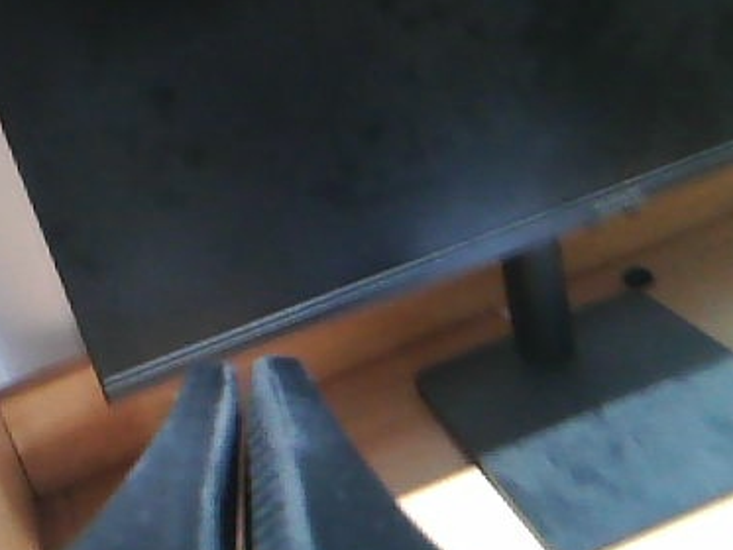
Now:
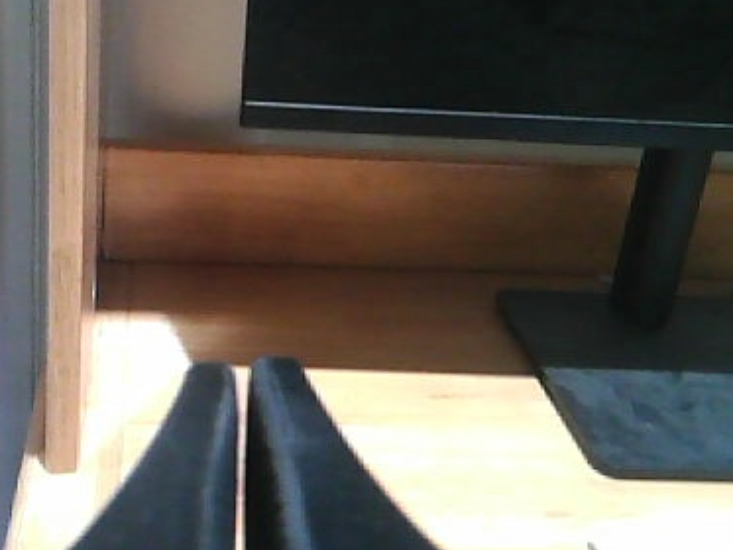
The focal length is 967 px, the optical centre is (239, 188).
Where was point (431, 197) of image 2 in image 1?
hidden
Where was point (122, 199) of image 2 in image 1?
[34, 437]
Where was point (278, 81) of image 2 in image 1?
[125, 352]
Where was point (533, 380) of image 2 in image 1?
[475, 471]
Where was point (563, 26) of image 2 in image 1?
[368, 189]
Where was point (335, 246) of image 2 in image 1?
hidden
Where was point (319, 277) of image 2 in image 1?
hidden
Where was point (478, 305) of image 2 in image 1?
[403, 399]
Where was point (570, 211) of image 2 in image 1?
hidden
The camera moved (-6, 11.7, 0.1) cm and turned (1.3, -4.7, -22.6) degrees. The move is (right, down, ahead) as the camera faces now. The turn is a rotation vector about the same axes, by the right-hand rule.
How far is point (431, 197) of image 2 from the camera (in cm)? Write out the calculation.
Same point in image 1: hidden, so can't triangulate
Depth ≈ 64.9 cm
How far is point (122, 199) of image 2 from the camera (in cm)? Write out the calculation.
Same point in image 1: (34, 437)
Lens distortion: small
With the camera's turn undone = (34, 437) rotated by (-1.3, 4.7, 22.6) degrees = (30, 374)
Shift in y = 374 - 199 = 175 px
Pixels from centre = 374 - 188 = 186 px
Depth = (focal length · move down - pixels from centre · move ahead) / shift = (967 · 11.7 - 186 · 0.1) / 175 = (11313.9 - 18.6) / 175 = 11295.3 / 175 = 64.5 cm
